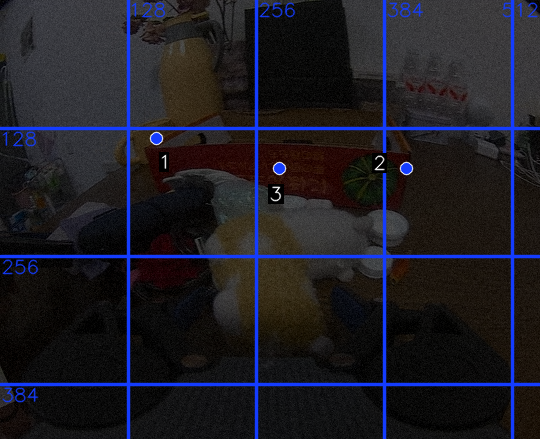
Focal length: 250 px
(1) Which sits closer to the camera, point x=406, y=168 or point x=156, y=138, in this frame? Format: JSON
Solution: {"answer": "point x=406, y=168"}
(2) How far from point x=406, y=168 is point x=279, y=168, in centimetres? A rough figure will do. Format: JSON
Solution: {"answer_cm": 13}
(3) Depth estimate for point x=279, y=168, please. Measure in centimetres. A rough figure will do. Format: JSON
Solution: {"answer_cm": 27}
